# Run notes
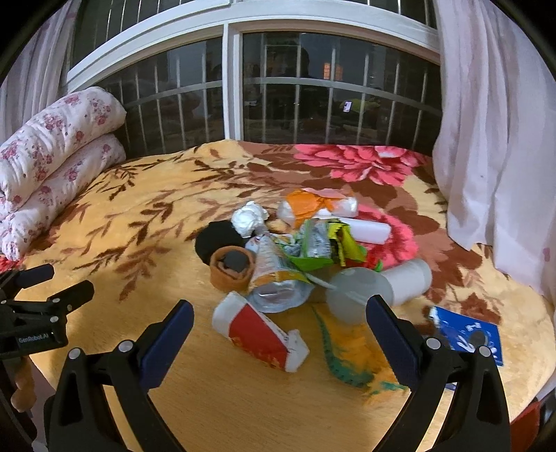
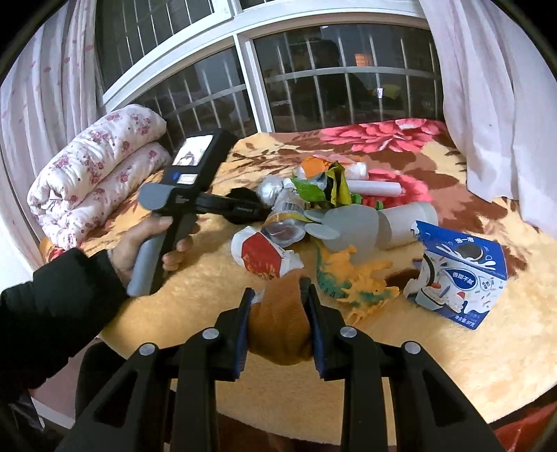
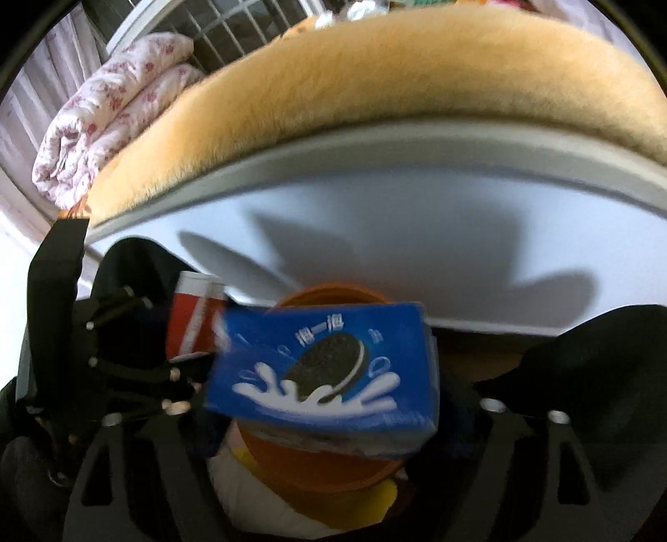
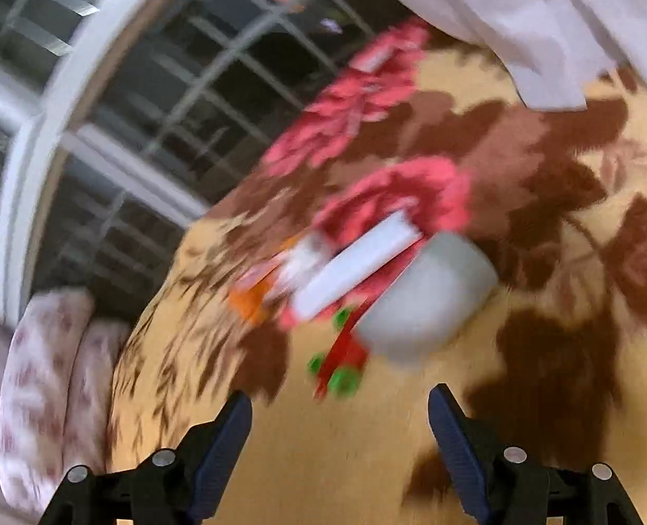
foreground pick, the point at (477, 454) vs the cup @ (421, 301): point at (477, 454)
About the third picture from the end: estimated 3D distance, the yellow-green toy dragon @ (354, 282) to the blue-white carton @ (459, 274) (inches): 3.2
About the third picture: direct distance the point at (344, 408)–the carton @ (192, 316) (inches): 5.9
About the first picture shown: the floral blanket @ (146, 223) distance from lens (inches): 12.7
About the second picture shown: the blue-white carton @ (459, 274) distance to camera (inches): 4.0
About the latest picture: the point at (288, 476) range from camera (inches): 7.1
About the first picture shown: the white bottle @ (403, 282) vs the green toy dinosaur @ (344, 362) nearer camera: green toy dinosaur
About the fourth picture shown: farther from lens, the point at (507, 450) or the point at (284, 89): point at (284, 89)
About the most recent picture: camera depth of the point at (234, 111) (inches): 24.7
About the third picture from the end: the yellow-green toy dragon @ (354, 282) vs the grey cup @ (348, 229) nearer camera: yellow-green toy dragon
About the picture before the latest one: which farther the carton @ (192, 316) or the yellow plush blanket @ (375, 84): carton
